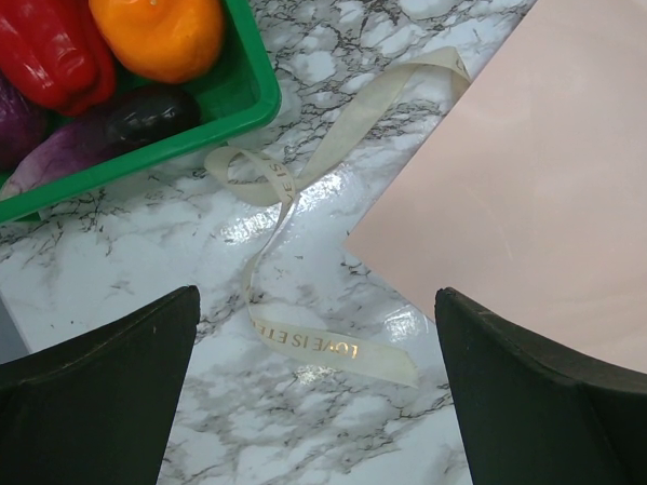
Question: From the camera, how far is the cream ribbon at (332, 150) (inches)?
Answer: Estimated at 12.2 in.

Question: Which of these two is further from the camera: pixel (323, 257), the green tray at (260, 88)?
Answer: My answer is pixel (323, 257).

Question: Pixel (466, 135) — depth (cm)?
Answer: Roughly 30.5 cm from the viewpoint.

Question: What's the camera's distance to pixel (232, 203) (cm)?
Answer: 31.5 cm or so.

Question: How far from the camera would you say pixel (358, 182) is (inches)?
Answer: Pixel (358, 182) sits about 12.2 in away.

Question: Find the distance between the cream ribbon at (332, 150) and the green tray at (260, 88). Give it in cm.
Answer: 7.8 cm or so.

